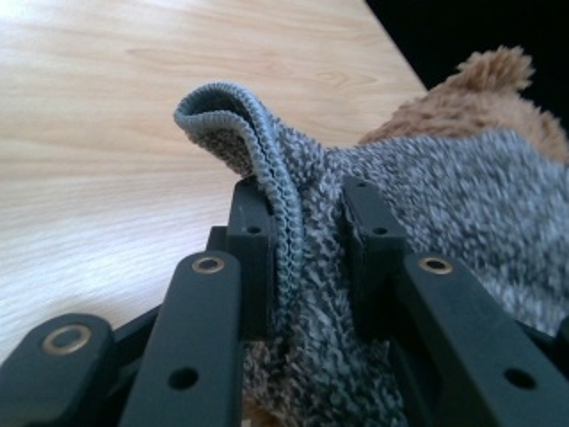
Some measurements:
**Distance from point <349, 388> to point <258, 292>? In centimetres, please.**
2.9 centimetres.

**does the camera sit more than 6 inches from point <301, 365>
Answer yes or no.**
No.

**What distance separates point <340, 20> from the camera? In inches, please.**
19.6 inches.

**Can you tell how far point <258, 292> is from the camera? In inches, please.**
3.3 inches.

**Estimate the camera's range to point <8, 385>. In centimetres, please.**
5.1 centimetres.

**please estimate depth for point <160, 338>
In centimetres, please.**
5.7 centimetres.

